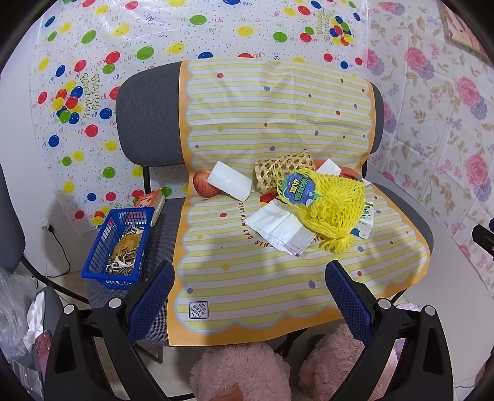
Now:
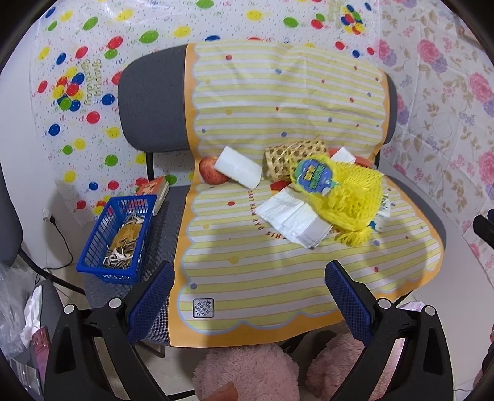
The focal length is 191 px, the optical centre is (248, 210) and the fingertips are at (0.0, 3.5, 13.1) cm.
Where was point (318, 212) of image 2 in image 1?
[302, 221]
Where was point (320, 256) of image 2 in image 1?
[305, 262]
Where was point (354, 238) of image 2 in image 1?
[336, 245]
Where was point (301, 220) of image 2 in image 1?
[287, 229]
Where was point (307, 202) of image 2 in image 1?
[293, 213]
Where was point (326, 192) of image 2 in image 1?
[309, 203]
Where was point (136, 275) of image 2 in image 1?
[137, 281]
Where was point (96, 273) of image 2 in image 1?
[100, 279]
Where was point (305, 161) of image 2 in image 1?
[290, 174]
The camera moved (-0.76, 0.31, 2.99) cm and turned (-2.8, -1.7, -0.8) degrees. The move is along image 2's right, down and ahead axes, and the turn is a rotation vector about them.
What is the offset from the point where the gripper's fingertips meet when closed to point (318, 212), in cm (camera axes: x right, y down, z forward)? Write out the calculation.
Match in image 1: (302, 221)
Lens distortion: too large to triangulate
Depth by eye ≈ 29.9 cm
Right of the camera ≈ 11.4 cm
Down from the camera ≈ 0.3 cm
From the fingertips = (right, down, depth) - fingertips = (11.4, 0.3, 29.9) - (0.0, 3.5, 13.1) = (11.4, -3.2, 16.8) cm
Between the fingers? no
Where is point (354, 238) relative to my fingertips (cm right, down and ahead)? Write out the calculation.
Match in image 1: (336, 245)
Lens distortion: too large to triangulate
Depth by eye ≈ 26.5 cm
Right of the camera ≈ 16.6 cm
Down from the camera ≈ 4.4 cm
From the fingertips = (right, down, depth) - fingertips = (16.6, 4.4, 26.5) - (0.0, 3.5, 13.1) = (16.6, 0.9, 13.4) cm
Between the fingers? no
